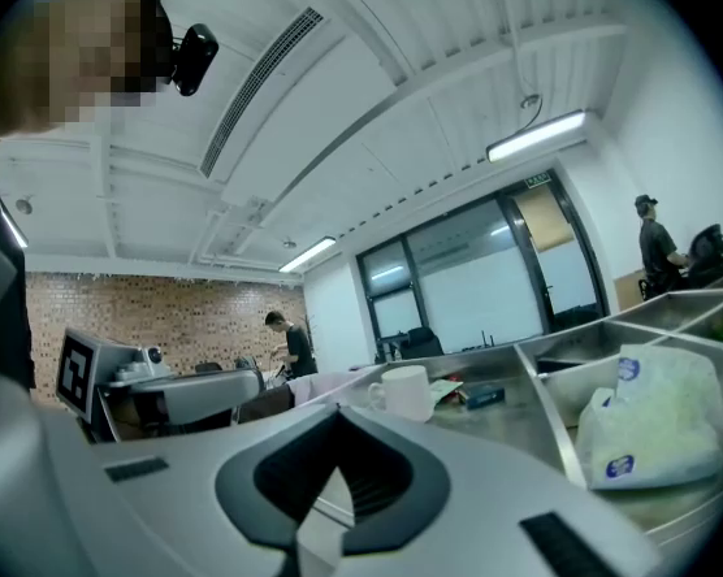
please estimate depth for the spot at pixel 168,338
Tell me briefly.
Maybe 1.97 m.
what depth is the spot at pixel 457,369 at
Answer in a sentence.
It's 0.46 m away.
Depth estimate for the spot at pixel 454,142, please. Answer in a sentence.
The depth is 1.94 m.
